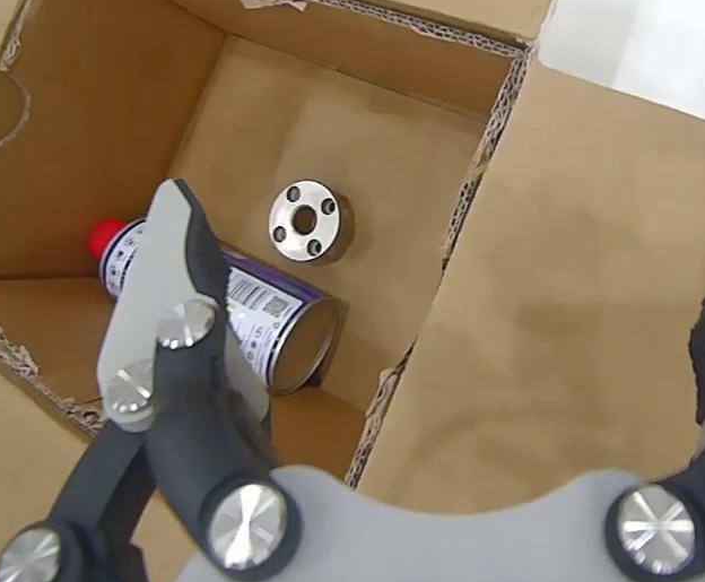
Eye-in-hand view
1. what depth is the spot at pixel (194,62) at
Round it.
around 44 centimetres
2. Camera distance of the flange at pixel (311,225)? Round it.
around 41 centimetres
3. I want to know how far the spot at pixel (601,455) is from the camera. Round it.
around 19 centimetres
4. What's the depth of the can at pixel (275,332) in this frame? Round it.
around 36 centimetres
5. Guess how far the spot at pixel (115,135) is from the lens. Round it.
around 43 centimetres
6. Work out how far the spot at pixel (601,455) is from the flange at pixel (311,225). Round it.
around 27 centimetres
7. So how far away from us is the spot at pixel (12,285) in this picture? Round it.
around 42 centimetres
